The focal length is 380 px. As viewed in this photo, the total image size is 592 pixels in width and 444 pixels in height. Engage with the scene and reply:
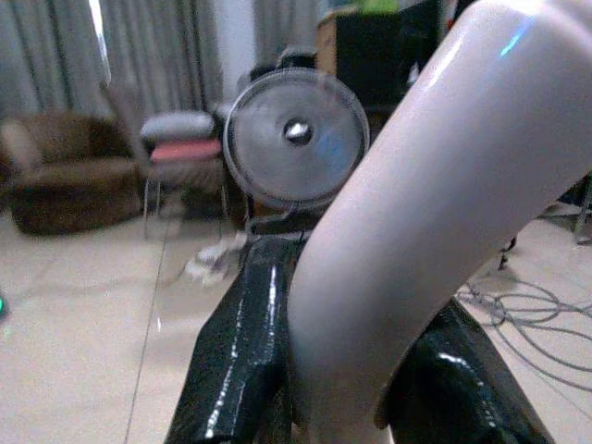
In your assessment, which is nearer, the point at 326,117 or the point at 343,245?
the point at 343,245

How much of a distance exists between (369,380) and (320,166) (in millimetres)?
1028

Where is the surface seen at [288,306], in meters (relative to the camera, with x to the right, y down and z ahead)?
(-0.001, 0.015, 0.063)

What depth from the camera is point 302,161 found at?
1.071m

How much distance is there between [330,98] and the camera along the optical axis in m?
1.093

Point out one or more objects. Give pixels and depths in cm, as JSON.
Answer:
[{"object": "fan", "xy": [297, 139], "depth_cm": 105.9}]

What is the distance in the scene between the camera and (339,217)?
0.061 m

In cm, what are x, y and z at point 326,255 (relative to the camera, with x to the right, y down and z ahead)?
(0.5, 0.6, 6.0)

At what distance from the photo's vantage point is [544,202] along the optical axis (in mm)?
66

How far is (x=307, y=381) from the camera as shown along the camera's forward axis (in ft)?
0.206

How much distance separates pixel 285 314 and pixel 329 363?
1.1 centimetres

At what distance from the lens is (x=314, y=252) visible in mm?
62

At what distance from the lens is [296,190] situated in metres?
1.070

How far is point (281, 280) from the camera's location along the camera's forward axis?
0.221 feet

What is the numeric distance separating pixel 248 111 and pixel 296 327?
106.5 cm

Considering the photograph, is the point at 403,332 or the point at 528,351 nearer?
the point at 403,332

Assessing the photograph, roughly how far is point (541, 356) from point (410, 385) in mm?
1178
